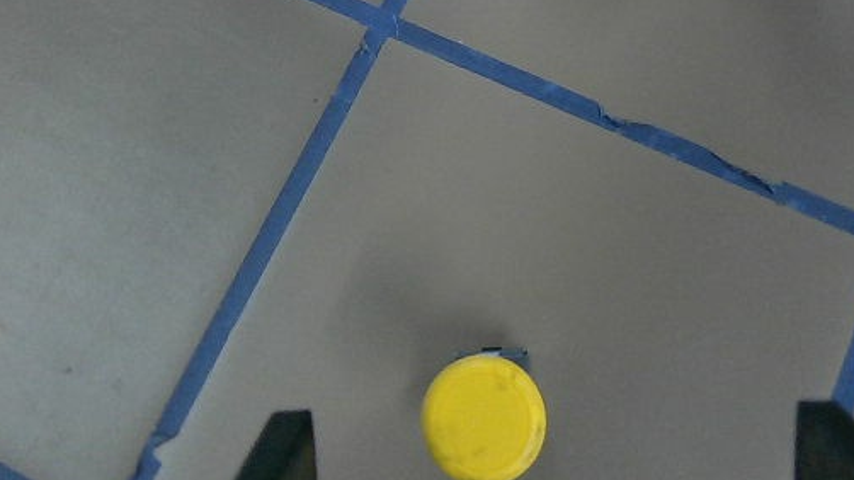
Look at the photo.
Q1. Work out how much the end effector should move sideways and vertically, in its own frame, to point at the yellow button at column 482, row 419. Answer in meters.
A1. 0.015 to the left, 0.036 down

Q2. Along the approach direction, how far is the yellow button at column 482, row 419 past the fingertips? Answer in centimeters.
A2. 7.8

